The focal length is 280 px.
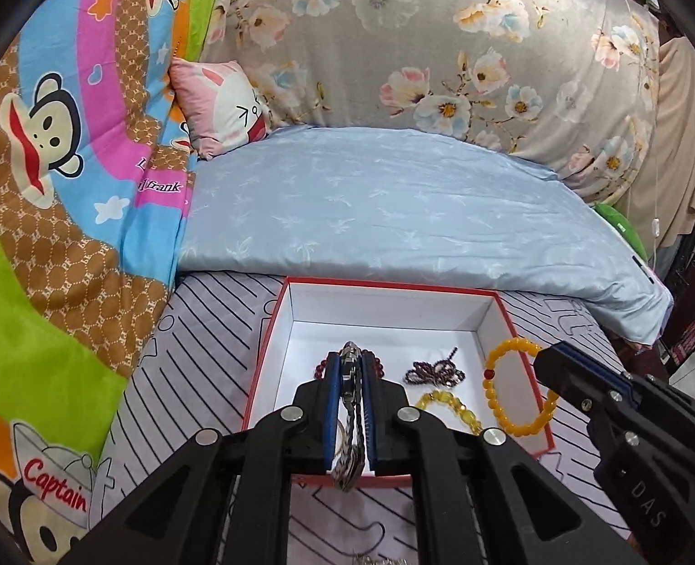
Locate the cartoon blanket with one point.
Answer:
[77,219]

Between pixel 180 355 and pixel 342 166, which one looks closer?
pixel 180 355

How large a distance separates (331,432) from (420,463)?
28 millimetres

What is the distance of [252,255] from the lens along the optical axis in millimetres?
348

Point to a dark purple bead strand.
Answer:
(434, 371)

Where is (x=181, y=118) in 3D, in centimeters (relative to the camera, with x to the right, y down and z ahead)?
(-46.5, -45.9, 58.3)

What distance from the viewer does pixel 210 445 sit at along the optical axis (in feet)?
0.20

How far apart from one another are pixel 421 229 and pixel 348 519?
39.8cm

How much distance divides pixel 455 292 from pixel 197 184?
1.817ft

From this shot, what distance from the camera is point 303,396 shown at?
91 millimetres

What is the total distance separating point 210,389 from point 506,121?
1222 millimetres

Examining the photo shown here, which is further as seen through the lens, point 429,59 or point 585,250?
point 429,59

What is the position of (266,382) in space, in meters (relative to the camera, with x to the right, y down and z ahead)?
(-0.066, 0.081, 0.210)

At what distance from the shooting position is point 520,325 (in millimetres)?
322

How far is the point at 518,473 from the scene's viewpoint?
0.159 feet

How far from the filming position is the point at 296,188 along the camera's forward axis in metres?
0.51

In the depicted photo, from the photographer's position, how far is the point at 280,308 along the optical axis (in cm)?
25.2

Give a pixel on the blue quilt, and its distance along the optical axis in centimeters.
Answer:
[395,210], 47.1 centimeters

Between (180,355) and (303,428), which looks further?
(180,355)

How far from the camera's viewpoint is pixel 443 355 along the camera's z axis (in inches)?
11.35
